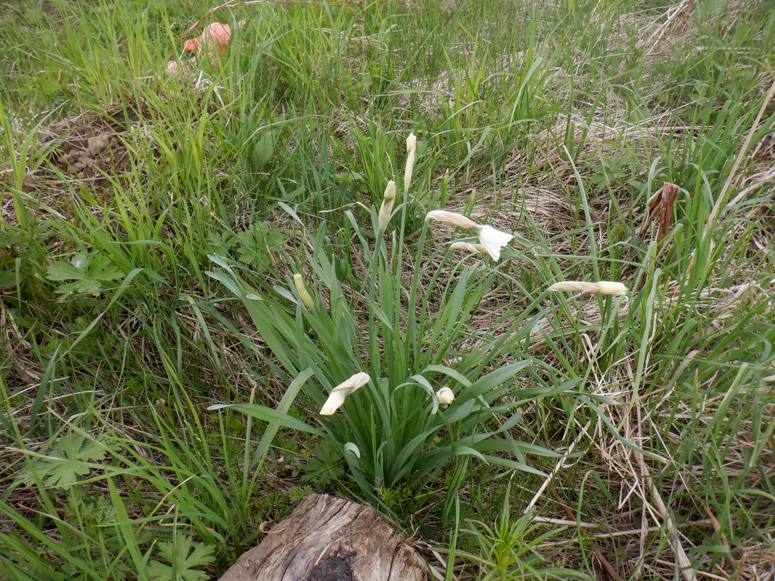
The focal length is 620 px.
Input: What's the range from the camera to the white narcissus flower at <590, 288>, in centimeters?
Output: 50.5 cm
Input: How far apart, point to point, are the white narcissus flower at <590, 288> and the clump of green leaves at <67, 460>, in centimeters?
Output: 45.1 cm
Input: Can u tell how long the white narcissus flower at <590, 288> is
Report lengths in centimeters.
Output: 6.3 cm
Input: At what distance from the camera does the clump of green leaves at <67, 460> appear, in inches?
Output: 20.0 in
